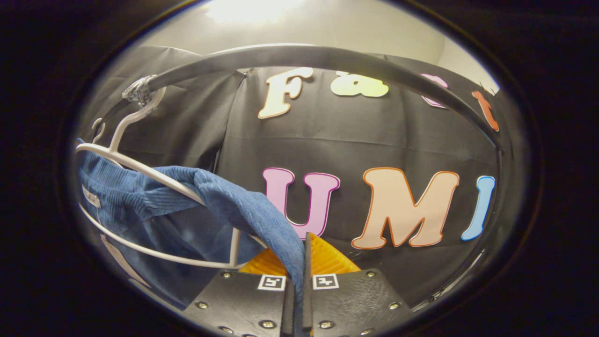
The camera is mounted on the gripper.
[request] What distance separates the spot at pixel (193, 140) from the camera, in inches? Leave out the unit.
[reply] 22.4
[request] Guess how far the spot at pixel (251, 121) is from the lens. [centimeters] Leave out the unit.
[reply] 67.0
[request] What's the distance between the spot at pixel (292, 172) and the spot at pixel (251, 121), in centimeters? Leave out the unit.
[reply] 38.3
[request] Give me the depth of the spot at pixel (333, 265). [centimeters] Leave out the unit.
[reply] 7.9
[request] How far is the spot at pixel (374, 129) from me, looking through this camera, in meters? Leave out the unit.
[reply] 0.427
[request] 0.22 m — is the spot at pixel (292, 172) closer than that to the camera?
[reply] Nope
